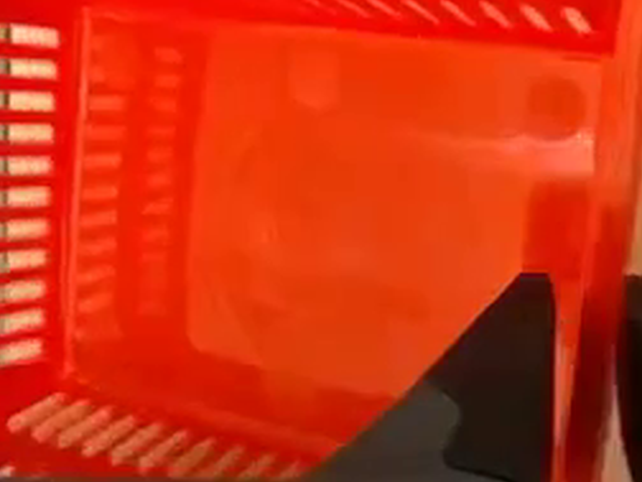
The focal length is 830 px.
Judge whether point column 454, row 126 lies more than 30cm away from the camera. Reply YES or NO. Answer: NO
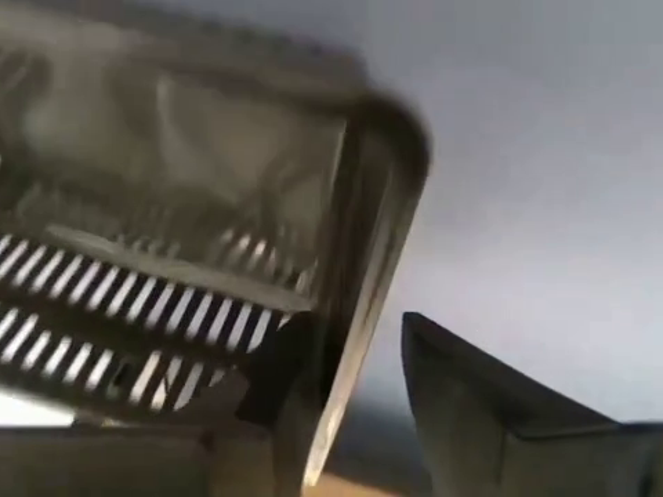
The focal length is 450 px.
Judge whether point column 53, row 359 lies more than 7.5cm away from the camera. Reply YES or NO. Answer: YES
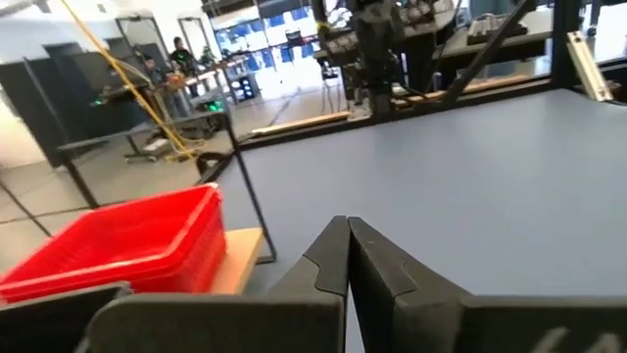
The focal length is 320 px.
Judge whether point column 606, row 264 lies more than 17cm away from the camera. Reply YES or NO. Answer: YES
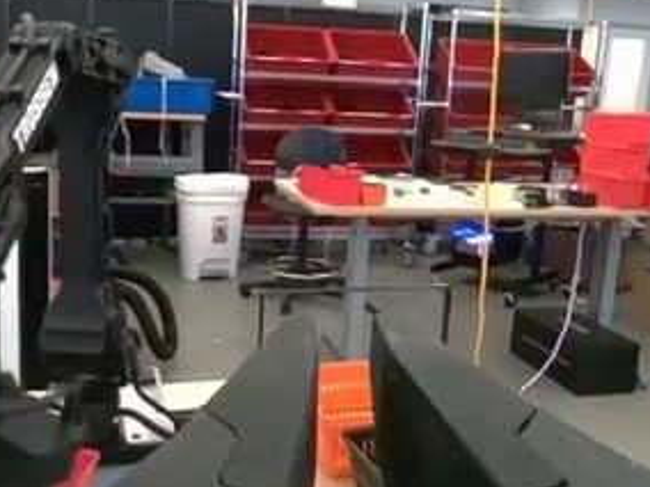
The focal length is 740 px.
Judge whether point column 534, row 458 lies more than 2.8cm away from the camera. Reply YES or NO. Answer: YES
